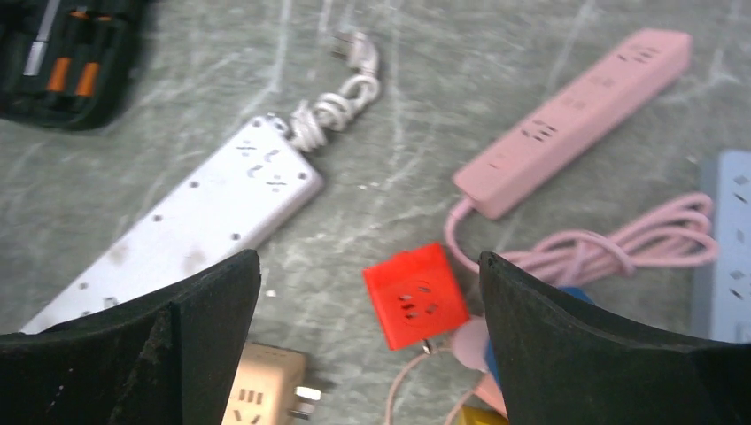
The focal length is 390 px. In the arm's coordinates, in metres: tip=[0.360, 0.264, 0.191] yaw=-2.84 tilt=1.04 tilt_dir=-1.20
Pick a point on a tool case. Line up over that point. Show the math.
Tool case: pixel (69, 39)
Where the gripper would land: (397, 265)
Gap right in the picture ≈ -0.307 m
Gap up in the picture ≈ 0.211 m
Picture right, in the arm's axes = (cos(yaw), sin(yaw)) = (cos(-2.84), sin(-2.84)) = (-0.955, -0.297)
Picture up, in the arm's axes = (-sin(yaw), cos(yaw)) = (0.297, -0.955)
Move = gap right * picture right + gap up * picture up = -0.307 * (-0.955, -0.297) + 0.211 * (0.297, -0.955) = (0.356, -0.110) m
New position = tip + move = (0.360, 0.264) + (0.356, -0.110) = (0.716, 0.154) m
Distance to move = sqrt(0.356^2 + (-0.110)^2) = 0.373 m
Lined up before moving (within 0.02 m)? 0.373 >= 0.02, so no
